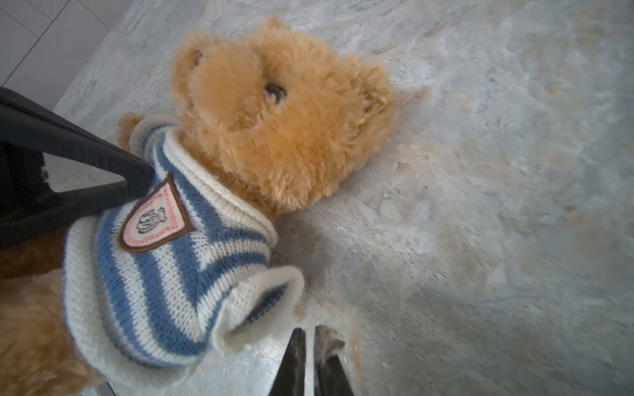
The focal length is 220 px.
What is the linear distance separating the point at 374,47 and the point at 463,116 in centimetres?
10.3

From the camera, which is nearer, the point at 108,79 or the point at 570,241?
the point at 570,241

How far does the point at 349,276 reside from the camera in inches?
6.10

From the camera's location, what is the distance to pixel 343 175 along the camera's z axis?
143 mm

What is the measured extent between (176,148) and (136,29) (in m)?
0.425

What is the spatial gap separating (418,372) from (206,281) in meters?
0.126

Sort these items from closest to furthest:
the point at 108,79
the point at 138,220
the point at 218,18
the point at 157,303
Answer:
the point at 157,303 → the point at 138,220 → the point at 218,18 → the point at 108,79

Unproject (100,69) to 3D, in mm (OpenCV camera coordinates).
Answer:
(-347, -230, 380)

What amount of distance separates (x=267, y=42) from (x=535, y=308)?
199mm

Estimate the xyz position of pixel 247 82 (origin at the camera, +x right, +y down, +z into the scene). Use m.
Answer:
(-0.029, -0.060, 0.110)

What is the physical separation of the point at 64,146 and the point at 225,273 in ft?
0.315

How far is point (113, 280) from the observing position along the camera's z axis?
0.099m

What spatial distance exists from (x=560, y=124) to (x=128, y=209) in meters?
0.264

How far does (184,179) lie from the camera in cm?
11.5

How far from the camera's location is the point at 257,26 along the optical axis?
274 millimetres

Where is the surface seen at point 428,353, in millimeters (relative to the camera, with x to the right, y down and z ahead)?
(71, 76, 129)

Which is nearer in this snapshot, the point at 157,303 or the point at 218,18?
the point at 157,303

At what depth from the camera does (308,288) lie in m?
0.162

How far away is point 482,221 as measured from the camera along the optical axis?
14.0cm

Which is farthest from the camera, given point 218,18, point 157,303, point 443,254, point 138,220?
point 218,18

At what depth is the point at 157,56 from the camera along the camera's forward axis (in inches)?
13.04

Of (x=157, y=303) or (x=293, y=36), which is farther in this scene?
(x=293, y=36)

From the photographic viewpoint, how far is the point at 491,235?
0.447ft
